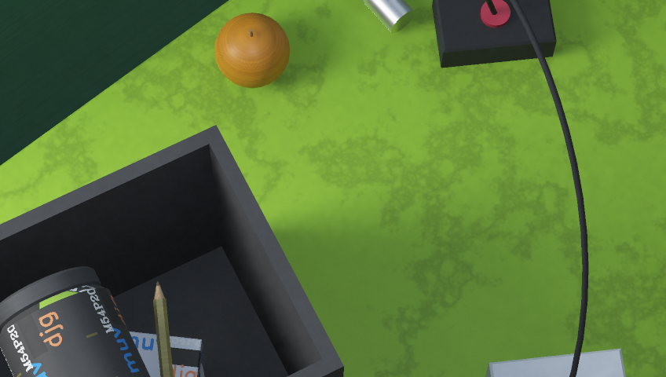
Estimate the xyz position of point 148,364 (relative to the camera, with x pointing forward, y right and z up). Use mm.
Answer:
(1534, -133, -127)

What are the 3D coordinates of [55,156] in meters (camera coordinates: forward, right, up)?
(1.738, -0.227, 0.026)

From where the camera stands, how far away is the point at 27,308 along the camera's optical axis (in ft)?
4.806

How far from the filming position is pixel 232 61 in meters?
1.718

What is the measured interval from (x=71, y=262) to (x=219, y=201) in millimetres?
119

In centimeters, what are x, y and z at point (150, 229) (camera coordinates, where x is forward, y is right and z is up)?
(159.9, -13.8, -3.1)

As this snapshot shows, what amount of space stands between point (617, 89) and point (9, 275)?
1.776ft

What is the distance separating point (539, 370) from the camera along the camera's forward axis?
160.4 cm

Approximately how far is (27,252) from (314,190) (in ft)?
0.964

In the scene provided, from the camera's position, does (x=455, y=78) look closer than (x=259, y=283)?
No

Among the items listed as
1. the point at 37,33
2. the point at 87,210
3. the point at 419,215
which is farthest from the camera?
the point at 37,33

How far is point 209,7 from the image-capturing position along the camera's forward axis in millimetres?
2320

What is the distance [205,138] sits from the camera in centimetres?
150.7

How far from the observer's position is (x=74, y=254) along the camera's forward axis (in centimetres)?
156.8

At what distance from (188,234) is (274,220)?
97mm

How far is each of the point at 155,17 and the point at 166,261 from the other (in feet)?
2.027

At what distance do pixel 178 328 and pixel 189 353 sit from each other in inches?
5.78

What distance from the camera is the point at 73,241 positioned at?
60.84 inches

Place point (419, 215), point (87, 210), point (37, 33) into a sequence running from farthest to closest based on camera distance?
point (37, 33) → point (419, 215) → point (87, 210)

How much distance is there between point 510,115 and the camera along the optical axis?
69.08 inches

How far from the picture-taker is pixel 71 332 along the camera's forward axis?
4.773 ft

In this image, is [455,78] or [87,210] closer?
[87,210]

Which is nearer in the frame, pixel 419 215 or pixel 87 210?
pixel 87 210
